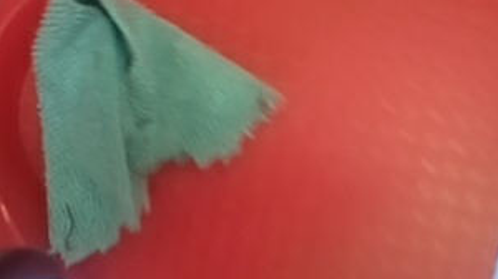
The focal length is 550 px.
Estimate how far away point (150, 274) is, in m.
0.175
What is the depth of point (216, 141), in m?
0.162
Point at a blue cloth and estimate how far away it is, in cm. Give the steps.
Location: (136, 97)
Endpoints: (50, 231), (177, 28)
Size in pixels = sqrt((177 - 50)^2 + (231 - 28)^2) = 239 px
Actual size ≈ 7.5 cm
Distance = focal length * actual size / size in pixels = 550 * 7.5 / 239 = 17.3 cm
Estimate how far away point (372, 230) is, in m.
0.175
